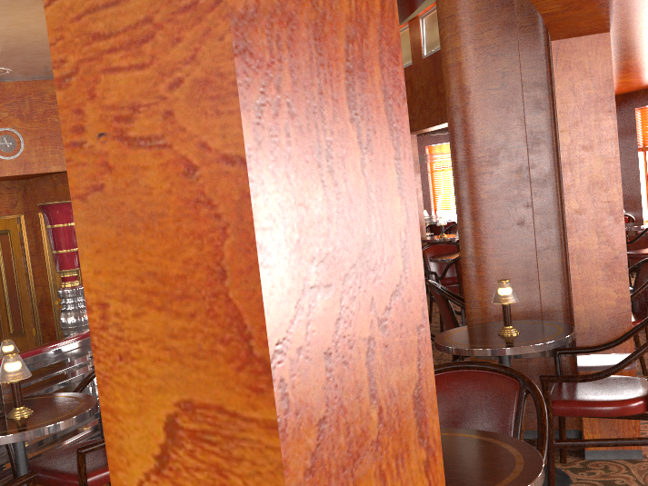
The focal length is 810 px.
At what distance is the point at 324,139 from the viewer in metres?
0.88

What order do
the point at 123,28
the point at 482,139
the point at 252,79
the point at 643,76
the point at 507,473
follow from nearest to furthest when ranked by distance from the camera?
the point at 252,79
the point at 123,28
the point at 507,473
the point at 482,139
the point at 643,76

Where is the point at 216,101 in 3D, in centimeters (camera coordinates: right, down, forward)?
(-10, -14, 78)

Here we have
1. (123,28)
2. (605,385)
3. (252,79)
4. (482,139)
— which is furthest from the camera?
(482,139)

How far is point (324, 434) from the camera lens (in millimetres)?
851

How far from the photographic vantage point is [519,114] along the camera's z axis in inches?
167

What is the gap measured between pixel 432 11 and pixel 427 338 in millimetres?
8440

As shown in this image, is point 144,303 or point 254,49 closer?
point 254,49

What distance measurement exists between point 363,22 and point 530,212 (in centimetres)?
346

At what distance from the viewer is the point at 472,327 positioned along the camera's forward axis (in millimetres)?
3959

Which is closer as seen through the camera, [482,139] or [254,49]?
[254,49]

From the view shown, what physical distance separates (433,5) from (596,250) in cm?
559

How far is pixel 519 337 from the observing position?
360 centimetres

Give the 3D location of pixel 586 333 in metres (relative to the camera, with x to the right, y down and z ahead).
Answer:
(1.28, 0.44, 3.91)

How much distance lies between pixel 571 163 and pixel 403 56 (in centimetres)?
637

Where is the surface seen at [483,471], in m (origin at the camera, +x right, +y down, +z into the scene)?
(0.40, 0.58, 2.02)

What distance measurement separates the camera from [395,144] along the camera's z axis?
1.01 meters

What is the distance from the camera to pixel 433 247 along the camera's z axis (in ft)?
27.1

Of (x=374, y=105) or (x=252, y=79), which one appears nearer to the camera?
(x=252, y=79)

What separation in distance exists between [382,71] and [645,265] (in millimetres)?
4746

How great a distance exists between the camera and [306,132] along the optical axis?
85 centimetres

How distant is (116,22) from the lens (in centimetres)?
85

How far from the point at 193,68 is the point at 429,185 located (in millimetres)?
10004
